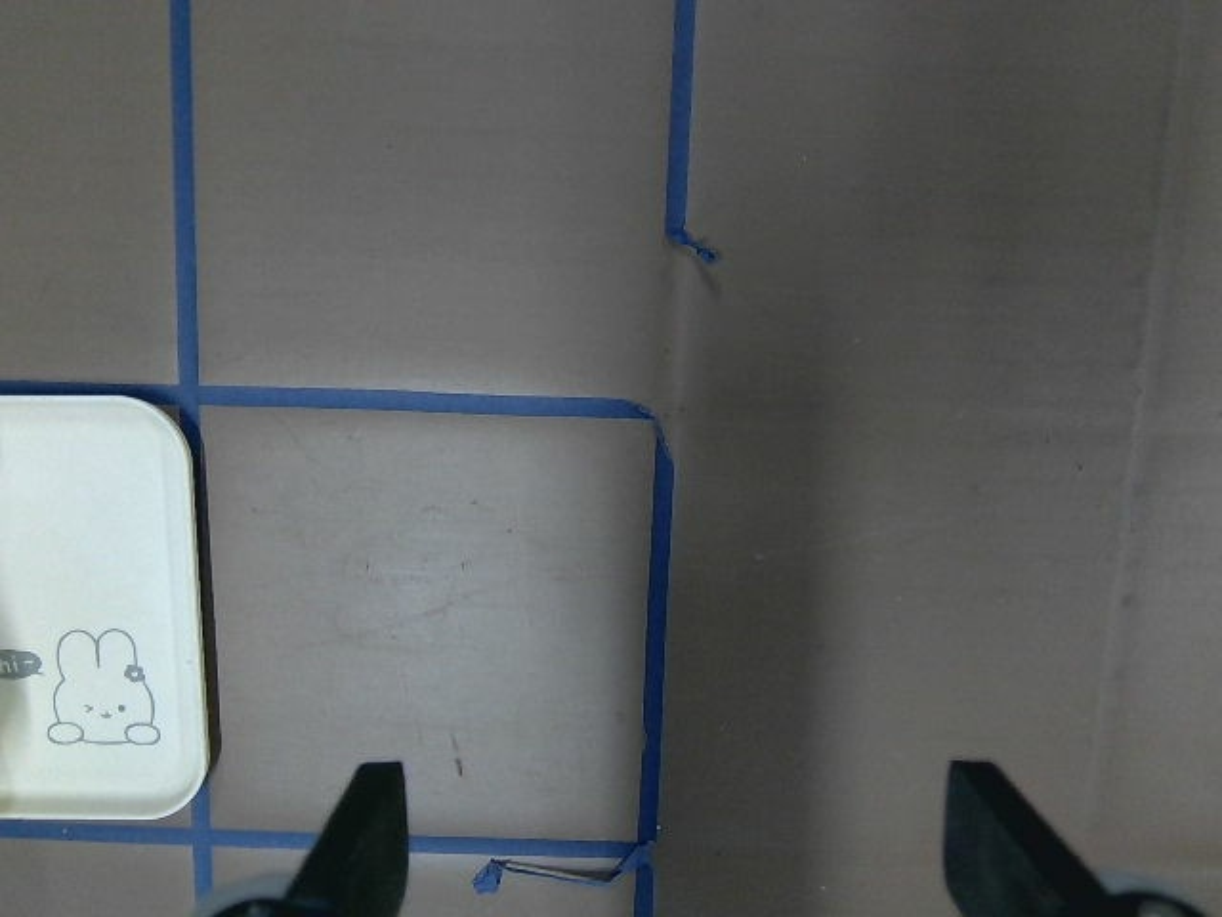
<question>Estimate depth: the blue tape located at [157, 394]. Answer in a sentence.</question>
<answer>The blue tape located at [157, 394] lies at roughly 44.6 cm from the camera.</answer>
